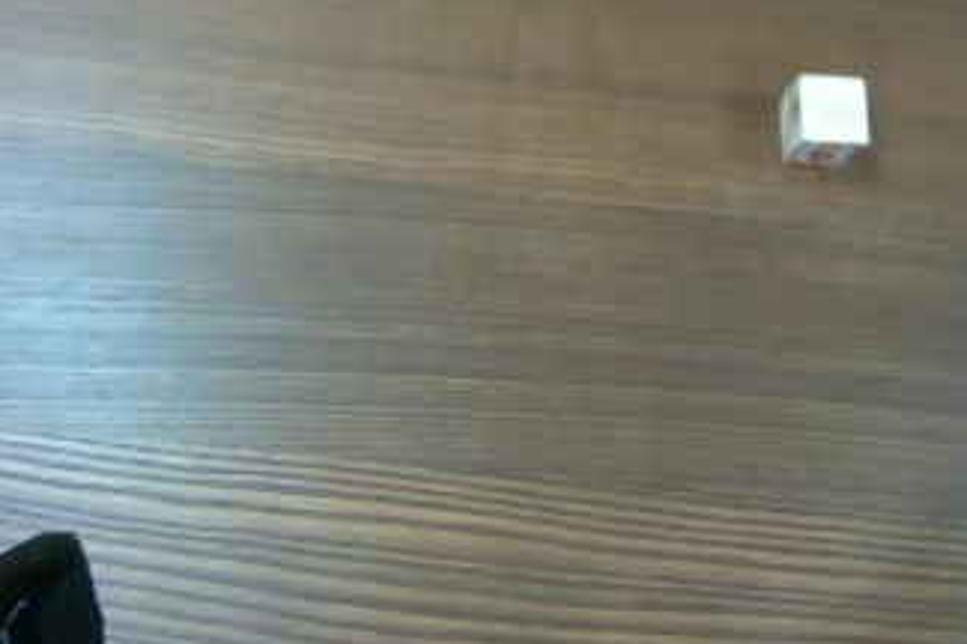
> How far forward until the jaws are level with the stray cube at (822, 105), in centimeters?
In the gripper's forward direction, the gap from the tips to the stray cube at (822, 105) measures 32 cm.
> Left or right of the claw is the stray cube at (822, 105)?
To reach the stray cube at (822, 105), the hand has to go right.
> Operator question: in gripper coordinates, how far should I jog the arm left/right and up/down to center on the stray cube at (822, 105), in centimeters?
To center the stray cube at (822, 105) on the tool axis, the gripper moves 11 cm to the right and 6 cm down.
